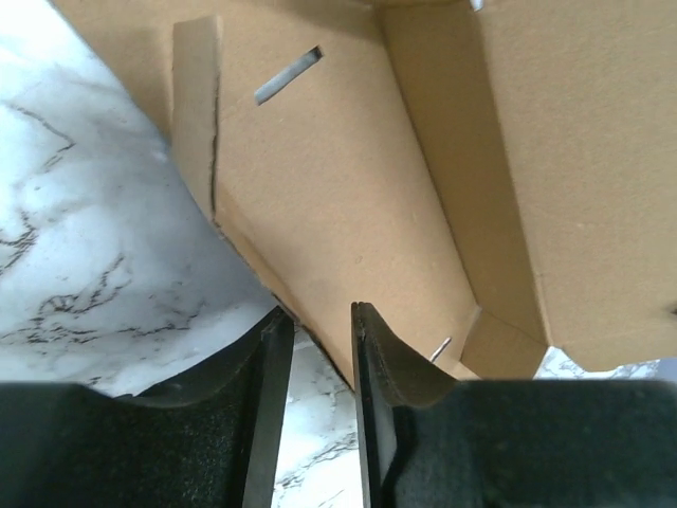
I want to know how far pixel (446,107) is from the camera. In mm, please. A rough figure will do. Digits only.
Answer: 146
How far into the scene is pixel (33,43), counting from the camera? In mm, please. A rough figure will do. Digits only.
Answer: 104
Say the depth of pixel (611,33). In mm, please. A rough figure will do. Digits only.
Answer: 106
